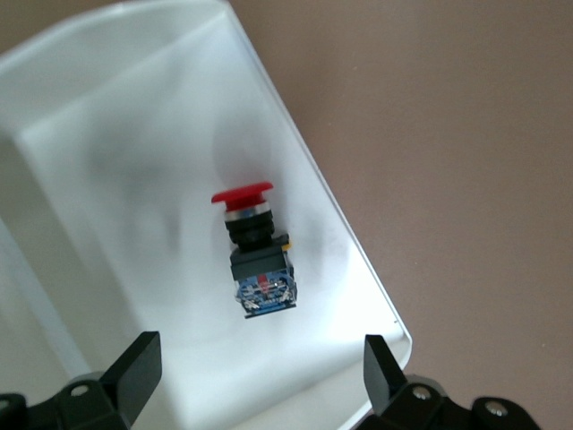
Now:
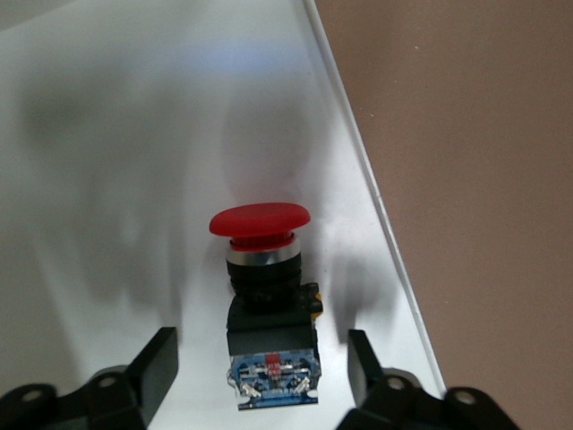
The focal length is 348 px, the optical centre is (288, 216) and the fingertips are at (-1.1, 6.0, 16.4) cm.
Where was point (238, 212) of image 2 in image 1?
[228, 190]
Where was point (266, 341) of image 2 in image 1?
[256, 268]
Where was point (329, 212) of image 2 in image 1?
[290, 189]
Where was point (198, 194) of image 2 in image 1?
[201, 187]
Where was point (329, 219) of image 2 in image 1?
[290, 194]
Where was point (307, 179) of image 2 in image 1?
[272, 168]
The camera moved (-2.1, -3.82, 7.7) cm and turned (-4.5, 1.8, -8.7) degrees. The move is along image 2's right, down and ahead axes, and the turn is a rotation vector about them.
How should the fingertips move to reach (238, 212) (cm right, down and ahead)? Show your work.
Same point in image 1: (228, 190)
Lens distortion: small
With the camera's turn undone = (228, 190) rotated by (4.5, -1.8, 8.7) degrees = (223, 152)
Parallax in y = 152 - 212 = -60 px
Pixels from centre = 152 - 216 = -64 px
Depth = (focal length * move down - pixels from centre * move ahead) / parallax = (348 * (-3.82) - (-64) * 7.7) / (-60) = (-1329.36 - (-492.8)) / (-60) = -836.56 / (-60) = 13.9 cm
Right of the camera = (x - centre x) * depth / focal length = (238 - 288) * 13.9 / 348 = -2.0 cm
Down from the camera = (y - centre y) * depth / focal length = (212 - 216) * 13.9 / 348 = -0.2 cm
From the fingertips = (right, down, depth) - fingertips = (-2.0, -0.2, 13.9) - (-1.1, 6.0, 16.4) = (-0.9, -6.2, -2.5) cm
Between the fingers? no
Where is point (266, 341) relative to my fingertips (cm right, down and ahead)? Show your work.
Same point in image 1: (256, 268)
Lens distortion: small
With the camera's turn undone = (256, 268) rotated by (4.5, -1.8, 8.7) degrees = (240, 234)
Parallax in y = 234 - 341 = -107 px
Pixels from centre = 234 - 216 = 18 px
Depth = (focal length * move down - pixels from centre * move ahead) / parallax = (348 * (-3.82) - 18 * 7.7) / (-107) = (-1329.36 - 138.6) / (-107) = -1467.96 / (-107) = 13.7 cm
Right of the camera = (x - centre x) * depth / focal length = (266 - 288) * 13.7 / 348 = -0.9 cm
Down from the camera = (y - centre y) * depth / focal length = (341 - 216) * 13.7 / 348 = 4.9 cm
From the fingertips = (right, down, depth) - fingertips = (-0.9, 4.9, 13.7) - (-1.1, 6.0, 16.4) = (0.2, -1.1, -2.7) cm
Between the fingers? maybe
